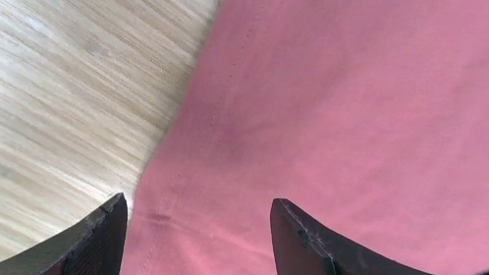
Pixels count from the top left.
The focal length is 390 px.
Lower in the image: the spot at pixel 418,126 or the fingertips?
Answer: the fingertips
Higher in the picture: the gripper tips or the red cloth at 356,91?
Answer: the red cloth at 356,91
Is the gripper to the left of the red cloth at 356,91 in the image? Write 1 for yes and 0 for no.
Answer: 1
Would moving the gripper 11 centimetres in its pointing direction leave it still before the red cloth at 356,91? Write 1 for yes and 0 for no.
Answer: 0
